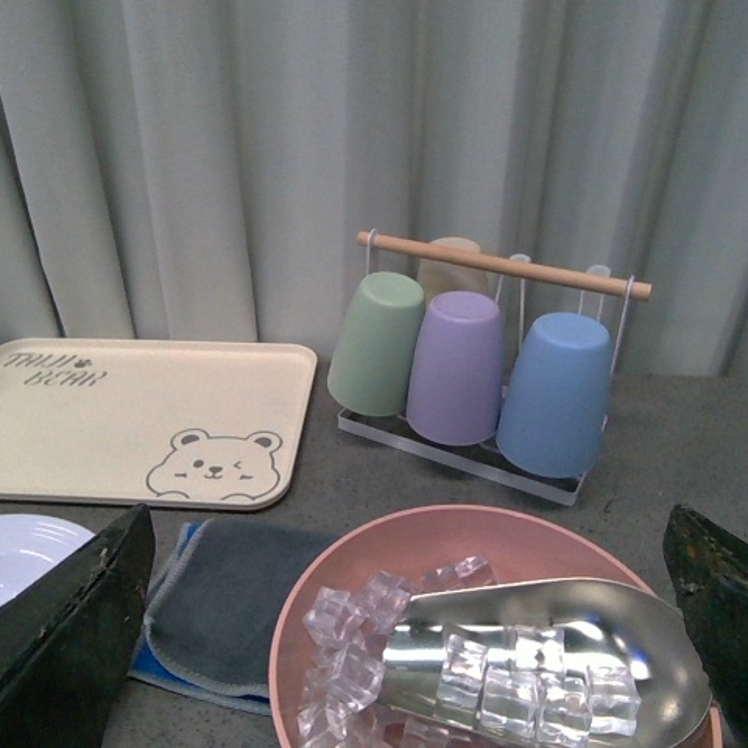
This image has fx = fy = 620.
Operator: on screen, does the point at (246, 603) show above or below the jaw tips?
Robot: below
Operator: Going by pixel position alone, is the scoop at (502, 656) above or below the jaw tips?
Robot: below
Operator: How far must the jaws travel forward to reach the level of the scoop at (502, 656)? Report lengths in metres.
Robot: about 0.117 metres
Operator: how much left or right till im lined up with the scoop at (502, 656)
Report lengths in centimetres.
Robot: right 6.7 centimetres
